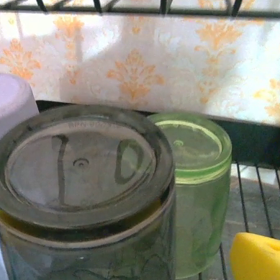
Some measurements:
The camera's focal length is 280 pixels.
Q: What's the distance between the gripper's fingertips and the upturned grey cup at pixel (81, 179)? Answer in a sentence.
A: Distance from the claw tips to the upturned grey cup at pixel (81, 179) is estimated at 26 millimetres.
